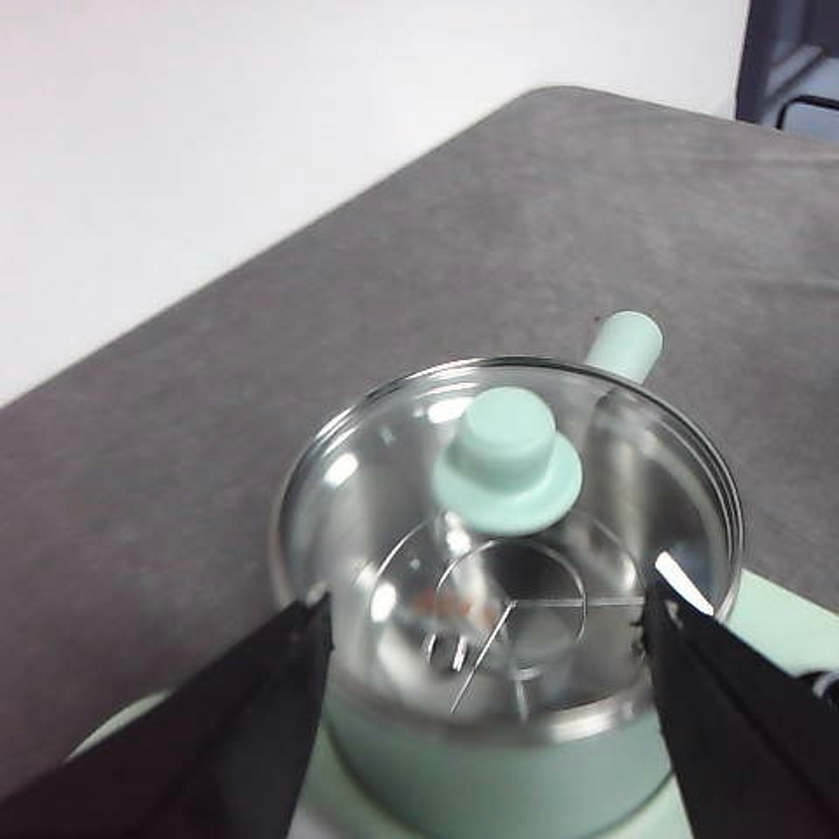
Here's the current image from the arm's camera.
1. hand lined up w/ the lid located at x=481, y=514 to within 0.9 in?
no
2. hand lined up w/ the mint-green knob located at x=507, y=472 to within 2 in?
yes
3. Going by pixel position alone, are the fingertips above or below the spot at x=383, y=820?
above
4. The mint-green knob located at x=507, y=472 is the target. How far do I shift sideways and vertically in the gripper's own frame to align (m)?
right 0.005 m; down 0.031 m
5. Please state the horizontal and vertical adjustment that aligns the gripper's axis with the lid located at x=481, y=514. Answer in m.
left 0.003 m; down 0.045 m
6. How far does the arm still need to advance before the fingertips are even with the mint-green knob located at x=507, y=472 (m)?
around 0.121 m
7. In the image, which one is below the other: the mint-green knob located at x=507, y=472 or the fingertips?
the fingertips
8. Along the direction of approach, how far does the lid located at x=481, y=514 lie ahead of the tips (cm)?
around 12.0 cm
